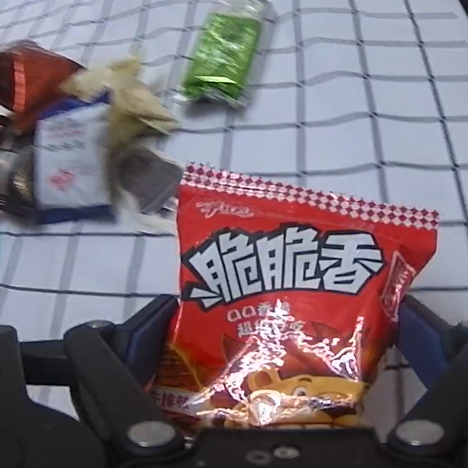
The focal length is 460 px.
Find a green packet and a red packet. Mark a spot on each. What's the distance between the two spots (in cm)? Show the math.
Green packet: pixel (234, 27), depth ≈ 32.7 cm
Red packet: pixel (296, 281), depth ≈ 13.2 cm
Difference in the image plane ≈ 15.9 cm
Depth difference = 32.7 - 13.2 = 19.5 cm
Straight-line distance = √(difference in the image plane² + depth difference²) = √(15.9² + 19.5²) = 25.2 cm
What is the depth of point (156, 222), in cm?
26.4
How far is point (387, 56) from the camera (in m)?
0.32
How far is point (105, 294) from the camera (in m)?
0.24
